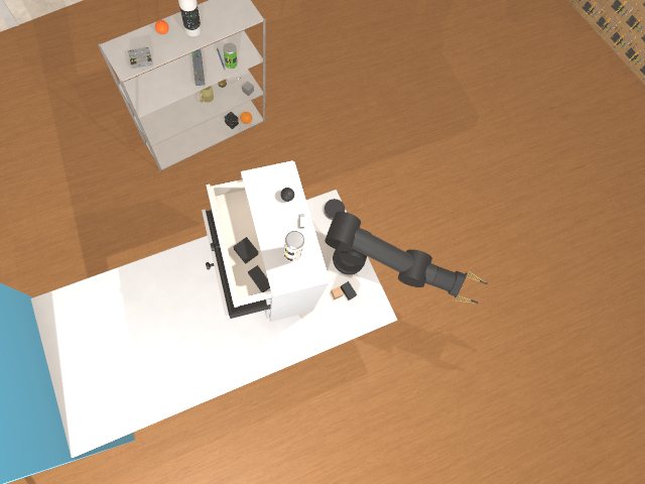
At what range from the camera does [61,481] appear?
2286 millimetres

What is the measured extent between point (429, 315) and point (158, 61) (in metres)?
1.949

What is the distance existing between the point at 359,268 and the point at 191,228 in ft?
4.198

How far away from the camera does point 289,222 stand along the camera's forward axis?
1.444m

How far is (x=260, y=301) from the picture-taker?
163.7 centimetres

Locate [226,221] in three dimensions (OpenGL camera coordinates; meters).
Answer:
(-0.310, 0.066, -1.516)

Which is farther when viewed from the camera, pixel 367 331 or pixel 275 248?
pixel 367 331

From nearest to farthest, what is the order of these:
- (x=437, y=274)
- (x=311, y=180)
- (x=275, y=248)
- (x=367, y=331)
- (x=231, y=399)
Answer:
(x=275, y=248) → (x=437, y=274) → (x=367, y=331) → (x=231, y=399) → (x=311, y=180)

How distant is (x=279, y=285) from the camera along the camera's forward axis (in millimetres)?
1379

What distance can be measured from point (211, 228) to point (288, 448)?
1407mm

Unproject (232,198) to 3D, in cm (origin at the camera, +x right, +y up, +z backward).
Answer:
(-29.5, 14.3, -154.4)

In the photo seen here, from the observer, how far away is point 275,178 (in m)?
1.484

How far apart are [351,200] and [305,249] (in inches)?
61.46

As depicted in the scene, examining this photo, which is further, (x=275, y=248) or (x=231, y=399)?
(x=231, y=399)

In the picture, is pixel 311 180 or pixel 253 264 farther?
pixel 311 180

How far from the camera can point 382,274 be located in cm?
281.6

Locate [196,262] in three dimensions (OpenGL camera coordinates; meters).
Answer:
(-0.500, -0.082, -1.855)

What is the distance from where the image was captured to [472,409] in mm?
2635

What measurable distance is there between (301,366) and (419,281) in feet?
3.713

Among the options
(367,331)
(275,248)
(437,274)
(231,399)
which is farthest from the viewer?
(231,399)

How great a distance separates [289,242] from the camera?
1.283 m

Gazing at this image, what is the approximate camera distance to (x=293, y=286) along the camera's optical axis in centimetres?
138.3

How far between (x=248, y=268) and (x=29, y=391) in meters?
0.803
